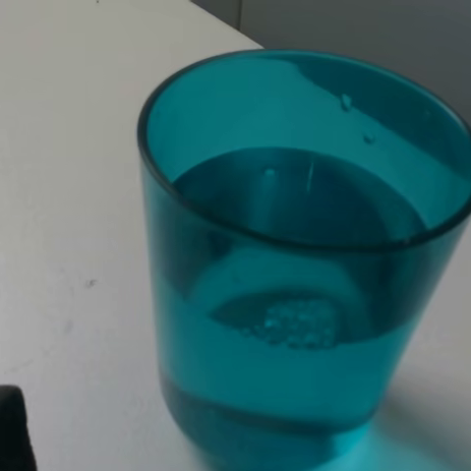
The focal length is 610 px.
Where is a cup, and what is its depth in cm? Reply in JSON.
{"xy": [309, 253], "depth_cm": 10.6}
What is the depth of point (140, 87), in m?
0.31
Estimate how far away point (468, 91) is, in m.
0.43
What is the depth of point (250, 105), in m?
0.15
